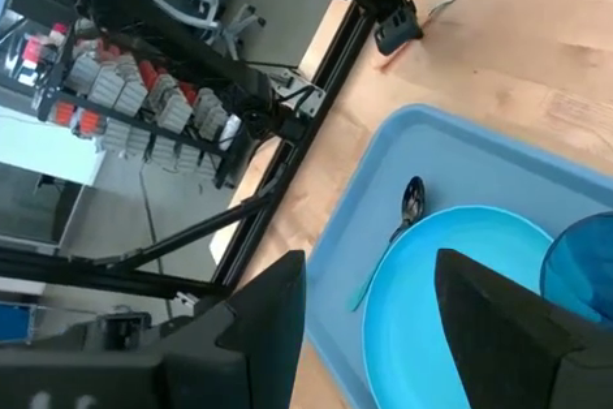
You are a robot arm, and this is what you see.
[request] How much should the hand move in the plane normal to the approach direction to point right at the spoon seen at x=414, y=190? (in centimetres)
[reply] Right by 9cm, down by 12cm
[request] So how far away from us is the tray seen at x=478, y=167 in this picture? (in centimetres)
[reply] 47cm
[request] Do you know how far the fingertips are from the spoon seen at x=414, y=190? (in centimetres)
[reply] 41cm
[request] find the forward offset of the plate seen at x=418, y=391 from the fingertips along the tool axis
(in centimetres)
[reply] 24cm
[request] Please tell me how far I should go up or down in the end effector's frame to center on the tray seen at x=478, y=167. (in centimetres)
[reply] Down by 8cm
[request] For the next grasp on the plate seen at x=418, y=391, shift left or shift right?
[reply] Right
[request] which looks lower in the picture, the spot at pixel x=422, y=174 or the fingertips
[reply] The fingertips
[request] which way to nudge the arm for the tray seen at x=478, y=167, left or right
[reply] Right
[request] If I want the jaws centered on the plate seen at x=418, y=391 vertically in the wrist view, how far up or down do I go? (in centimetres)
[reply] Down by 30cm
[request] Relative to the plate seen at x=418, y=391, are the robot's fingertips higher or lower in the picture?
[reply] Higher
